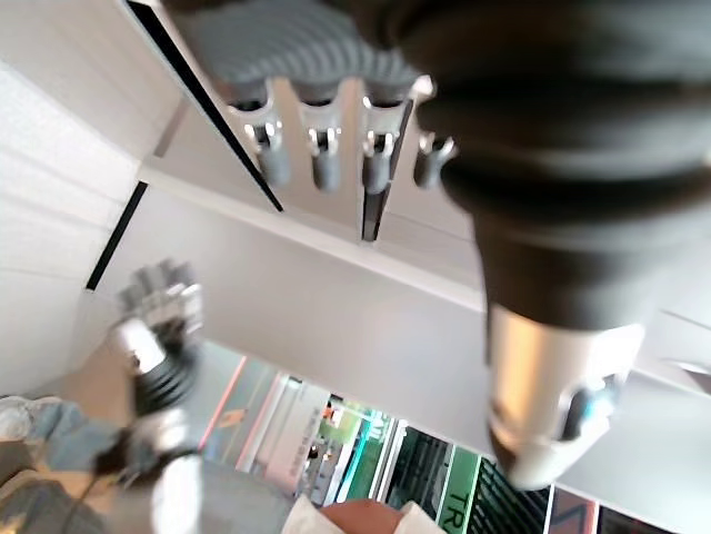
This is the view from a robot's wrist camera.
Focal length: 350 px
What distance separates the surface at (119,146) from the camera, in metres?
I'd estimate 0.976 metres.
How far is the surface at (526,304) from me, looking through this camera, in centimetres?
Maybe 7.0 centimetres.
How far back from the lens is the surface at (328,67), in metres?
It's 0.075 metres away.
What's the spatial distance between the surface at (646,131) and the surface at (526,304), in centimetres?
Just about 3.4 centimetres.
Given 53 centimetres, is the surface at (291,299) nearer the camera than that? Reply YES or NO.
NO
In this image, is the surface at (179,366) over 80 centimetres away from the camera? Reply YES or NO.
NO
